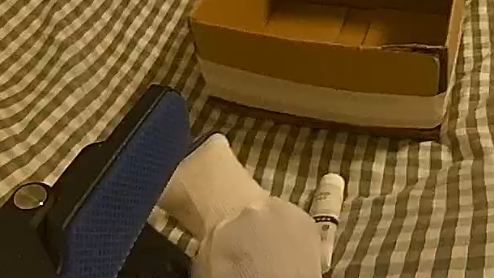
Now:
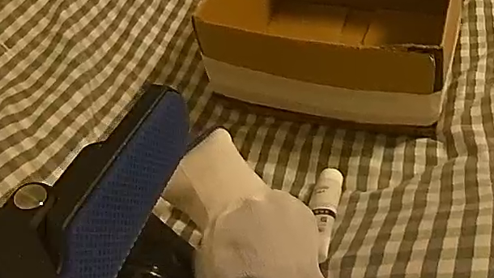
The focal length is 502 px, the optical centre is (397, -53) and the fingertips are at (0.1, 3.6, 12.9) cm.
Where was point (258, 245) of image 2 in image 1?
[257, 256]
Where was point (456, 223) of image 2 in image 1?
[464, 230]
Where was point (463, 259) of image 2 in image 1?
[474, 269]
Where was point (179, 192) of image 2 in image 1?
[174, 200]
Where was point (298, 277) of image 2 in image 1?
out of view
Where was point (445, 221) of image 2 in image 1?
[453, 229]
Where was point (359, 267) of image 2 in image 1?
[364, 277]
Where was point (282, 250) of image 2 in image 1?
[282, 260]
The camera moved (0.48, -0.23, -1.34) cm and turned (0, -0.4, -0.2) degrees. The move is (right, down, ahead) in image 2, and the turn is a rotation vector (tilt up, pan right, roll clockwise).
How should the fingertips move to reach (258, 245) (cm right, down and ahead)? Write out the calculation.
Same point in image 1: (257, 256)
Lens distortion: too large to triangulate
Depth by eye ≈ 21.6 cm
Right of the camera ≈ -7.1 cm
Down from the camera ≈ 15.2 cm
Offset = (right, down, depth) - fingertips = (-7.1, 15.2, 21.6) - (0.1, 3.6, 12.9) = (-7.2, 11.6, 8.7) cm
Would the fingertips close on that exact spot? no
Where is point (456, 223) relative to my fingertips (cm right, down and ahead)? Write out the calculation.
Same point in image 1: (464, 230)
Lens distortion: too large to triangulate
Depth by eye ≈ 26.8 cm
Right of the camera ≈ 3.6 cm
Down from the camera ≈ 16.6 cm
Offset = (right, down, depth) - fingertips = (3.6, 16.6, 26.8) - (0.1, 3.6, 12.9) = (3.5, 13.0, 13.9) cm
Would the fingertips close on that exact spot? no
